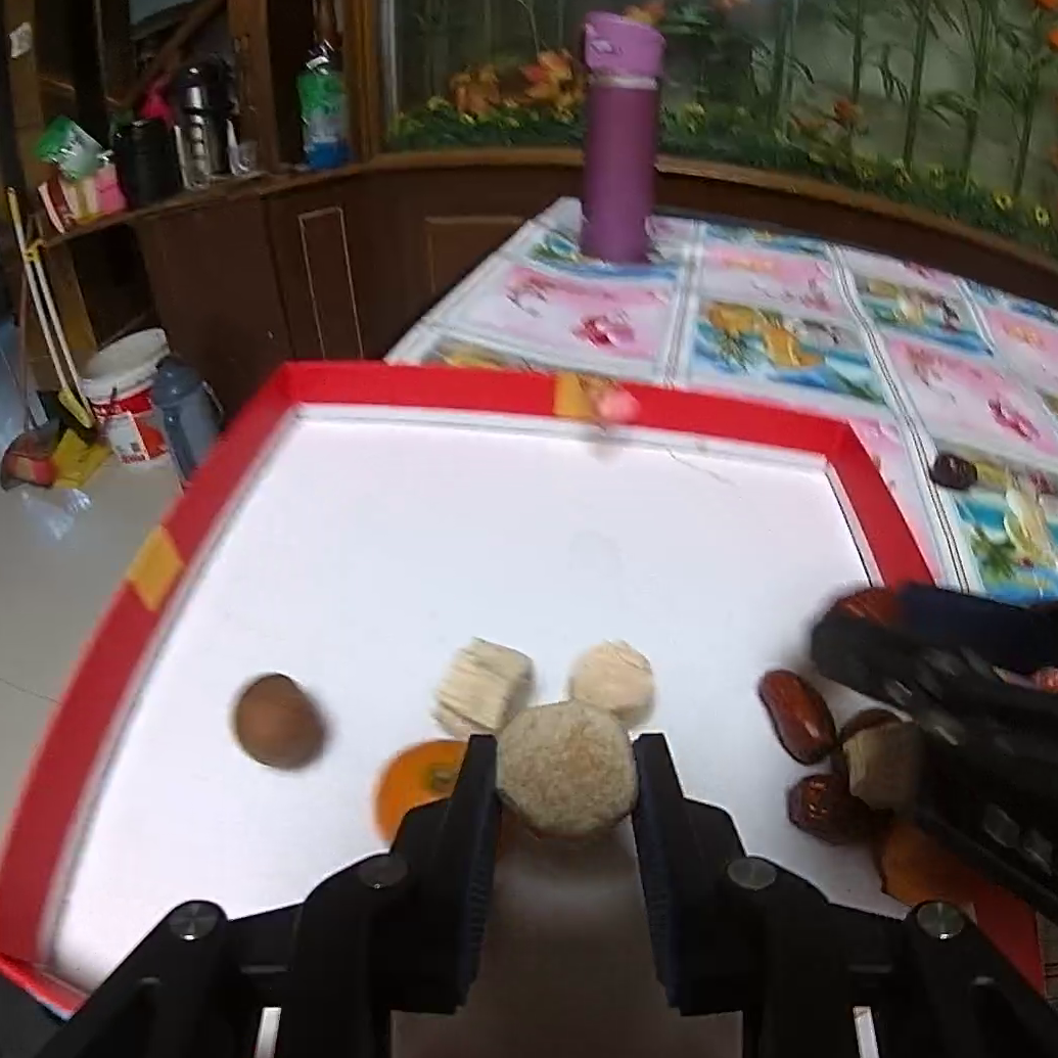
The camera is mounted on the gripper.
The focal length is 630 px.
(1) Keeping the brown round fruit located at (275, 720) visible while masking the pale rough ball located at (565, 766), from which side of the image should a card slide in: right or left?
Solution: right
(2) Sweeping the brown round fruit located at (275, 720) away from the pale rough ball means moving it which way in the image, left or right?
Solution: left
